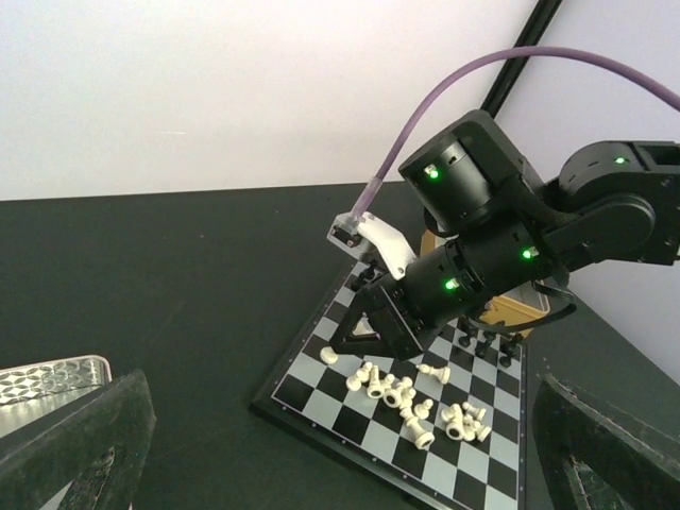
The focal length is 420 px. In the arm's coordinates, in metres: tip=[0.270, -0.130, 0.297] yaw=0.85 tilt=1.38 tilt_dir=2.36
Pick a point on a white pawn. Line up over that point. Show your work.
White pawn: at (423, 438)
Going straight down, the gripper lands: below the picture
Error right in the picture ≈ 0.159 m
Error up in the picture ≈ 0.157 m
Picture right, in the arm's axes = (cos(yaw), sin(yaw)) = (cos(0.85), sin(0.85)) = (0.660, 0.751)
Picture up, in the arm's axes = (-sin(yaw), cos(yaw)) = (-0.751, 0.660)
Move = error right * picture right + error up * picture up = 0.159 * (0.660, 0.751) + 0.157 * (-0.751, 0.660) = (-0.013, 0.223) m
Goal = tip + move = (0.270, -0.130) + (-0.013, 0.223) = (0.257, 0.093) m
Length of the move = sqrt((-0.013)^2 + 0.223^2) = 0.223 m
Lined up to begin with (within 0.02 m)? 0.223 >= 0.02, so no
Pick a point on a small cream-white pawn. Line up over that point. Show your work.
Small cream-white pawn: at (442, 374)
Going straight down, the gripper lands: below the picture
Error right in the picture ≈ 0.195 m
Error up in the picture ≈ 0.240 m
Picture right, in the arm's axes = (cos(yaw), sin(yaw)) = (cos(0.85), sin(0.85)) = (0.660, 0.751)
Picture up, in the arm's axes = (-sin(yaw), cos(yaw)) = (-0.751, 0.660)
Move = error right * picture right + error up * picture up = 0.195 * (0.660, 0.751) + 0.240 * (-0.751, 0.660) = (-0.052, 0.305) m
Goal = tip + move = (0.270, -0.130) + (-0.052, 0.305) = (0.218, 0.175) m
Length of the move = sqrt((-0.052)^2 + 0.305^2) = 0.309 m
Lined up to begin with (within 0.02 m)? 0.309 >= 0.02, so no
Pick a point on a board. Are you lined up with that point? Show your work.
Board: at (475, 475)
Going straight down, the gripper lands: below the picture
Error right in the picture ≈ 0.218 m
Error up in the picture ≈ 0.138 m
Picture right, in the arm's axes = (cos(yaw), sin(yaw)) = (cos(0.85), sin(0.85)) = (0.660, 0.751)
Picture up, in the arm's axes = (-sin(yaw), cos(yaw)) = (-0.751, 0.660)
Move = error right * picture right + error up * picture up = 0.218 * (0.660, 0.751) + 0.138 * (-0.751, 0.660) = (0.040, 0.255) m
Goal = tip + move = (0.270, -0.130) + (0.040, 0.255) = (0.310, 0.125) m
Length of the move = sqrt(0.040^2 + 0.255^2) = 0.258 m
Lined up (within 0.02 m)? 0.258 >= 0.02, so no
